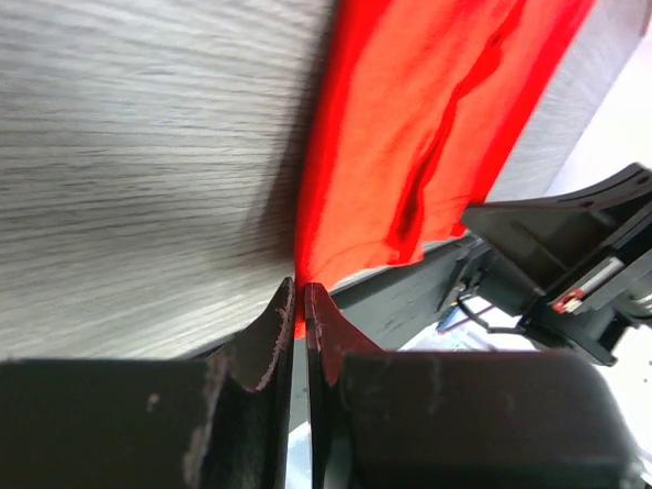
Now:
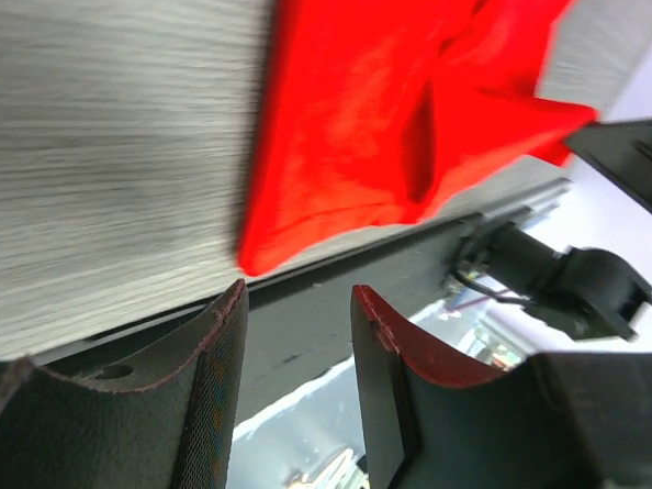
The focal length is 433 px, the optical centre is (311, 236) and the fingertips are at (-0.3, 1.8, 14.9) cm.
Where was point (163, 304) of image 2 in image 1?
[214, 334]
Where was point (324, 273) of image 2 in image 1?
[343, 300]
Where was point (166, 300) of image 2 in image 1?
[216, 330]
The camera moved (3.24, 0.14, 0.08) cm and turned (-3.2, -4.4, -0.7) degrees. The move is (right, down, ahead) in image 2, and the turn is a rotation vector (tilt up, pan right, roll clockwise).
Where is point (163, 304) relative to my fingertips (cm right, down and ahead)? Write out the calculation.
Match in image 1: (214, 334)
Lens distortion: small
With the camera's turn undone = (214, 334) rotated by (3.2, 4.4, 0.7) degrees = (248, 307)
Disparity in x = 248 - 163 = 85 px
Pixels from centre = 248 - 311 = -63 px
Depth = (focal length × move right - pixels from centre × move ahead) / disparity = (433 × 3.24 - (-63) × 0.08) / 85 = (1402.92 - (-5.04)) / 85 = 1407.96 / 85 = 16.6 cm
Right of the camera = (x - centre x) × depth / focal length = (163 - 311) × 16.6 / 433 = -5.7 cm
Down from the camera = (y - centre y) × depth / focal length = (304 - 236) × 16.6 / 433 = 2.6 cm
Offset = (right, down, depth) - fingertips = (-5.7, 2.6, 16.6) - (-0.3, 1.8, 14.9) = (-5.4, 0.8, 1.7) cm
Between the fingers? no
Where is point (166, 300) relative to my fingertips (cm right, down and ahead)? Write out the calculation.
Match in image 1: (216, 330)
Lens distortion: small
With the camera's turn undone = (216, 330) rotated by (3.2, 4.4, 0.7) degrees = (250, 303)
Disparity in x = 250 - 166 = 84 px
Pixels from centre = 250 - 311 = -61 px
Depth = (focal length × move right - pixels from centre × move ahead) / disparity = (433 × 3.24 - (-61) × 0.08) / 84 = (1402.92 - (-4.88)) / 84 = 1407.8 / 84 = 16.8 cm
Right of the camera = (x - centre x) × depth / focal length = (166 - 311) × 16.8 / 433 = -5.6 cm
Down from the camera = (y - centre y) × depth / focal length = (300 - 236) × 16.8 / 433 = 2.5 cm
Offset = (right, down, depth) - fingertips = (-5.6, 2.5, 16.8) - (-0.3, 1.8, 14.9) = (-5.3, 0.7, 1.9) cm
Between the fingers? no
